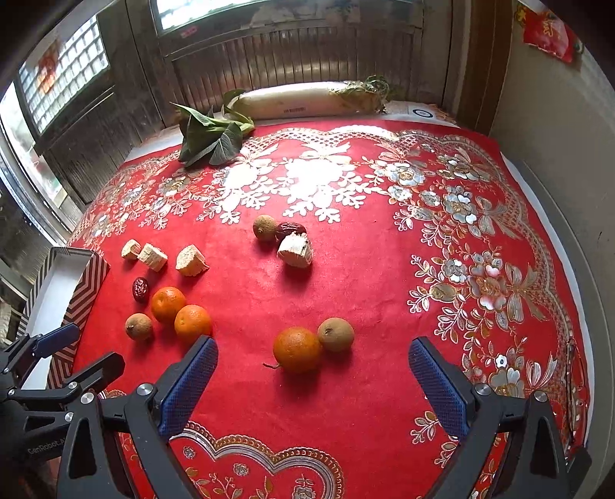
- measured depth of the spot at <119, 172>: 39.2 centimeters.
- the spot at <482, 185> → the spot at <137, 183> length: 57.2 centimeters.
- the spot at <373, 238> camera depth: 21.7 centimeters.
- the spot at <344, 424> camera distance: 13.8 centimeters.
